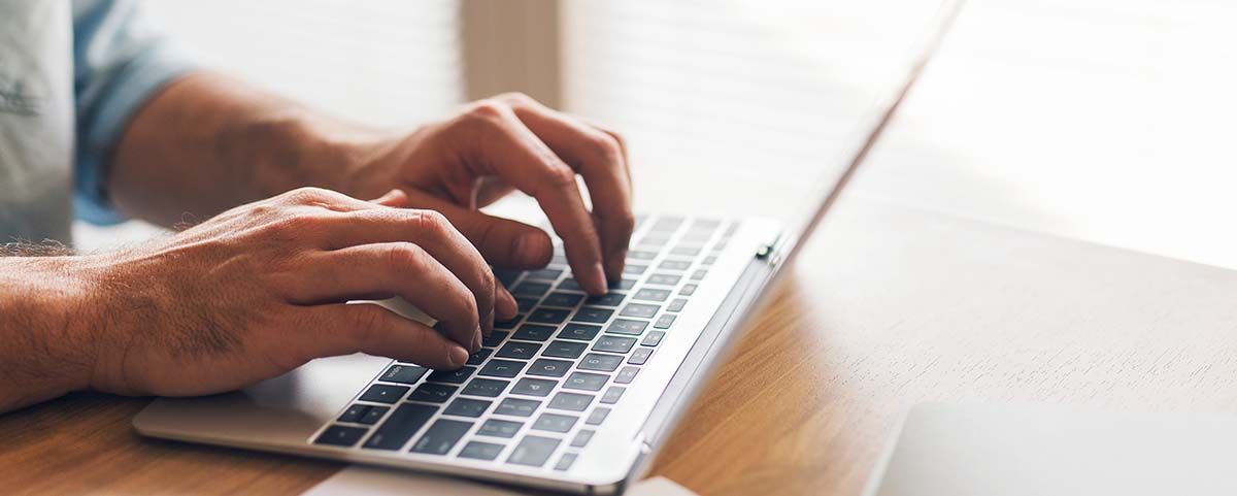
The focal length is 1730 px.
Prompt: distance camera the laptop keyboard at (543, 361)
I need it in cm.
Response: 72.7 cm

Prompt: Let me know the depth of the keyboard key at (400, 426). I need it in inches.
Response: 26.4 in

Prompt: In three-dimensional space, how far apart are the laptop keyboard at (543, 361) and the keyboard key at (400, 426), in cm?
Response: 8.0 cm

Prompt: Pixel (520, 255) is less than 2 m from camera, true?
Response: yes

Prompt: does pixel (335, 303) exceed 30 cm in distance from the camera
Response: yes

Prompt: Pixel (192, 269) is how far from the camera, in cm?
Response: 71.8 cm

